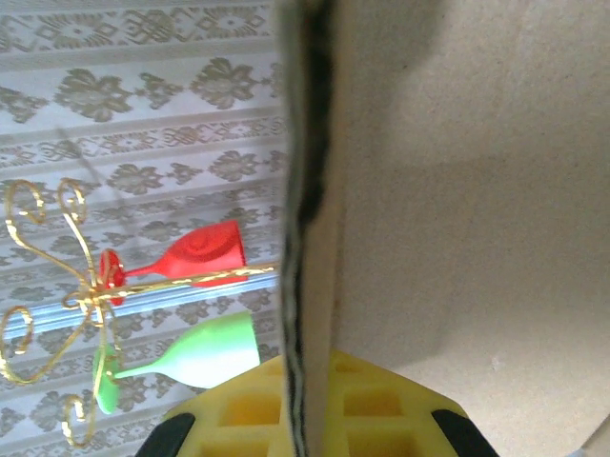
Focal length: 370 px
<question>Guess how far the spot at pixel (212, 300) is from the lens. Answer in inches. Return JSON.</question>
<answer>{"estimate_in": 32.0}</answer>
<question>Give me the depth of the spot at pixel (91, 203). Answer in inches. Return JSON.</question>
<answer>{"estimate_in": 20.6}</answer>
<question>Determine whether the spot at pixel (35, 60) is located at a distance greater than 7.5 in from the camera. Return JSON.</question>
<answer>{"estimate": true}</answer>
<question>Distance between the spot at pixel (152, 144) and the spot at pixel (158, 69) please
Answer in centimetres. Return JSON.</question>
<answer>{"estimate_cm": 10.9}</answer>
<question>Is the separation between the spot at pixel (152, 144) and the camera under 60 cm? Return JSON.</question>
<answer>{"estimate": true}</answer>
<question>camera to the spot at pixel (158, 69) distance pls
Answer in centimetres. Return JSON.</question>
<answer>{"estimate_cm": 37.5}</answer>
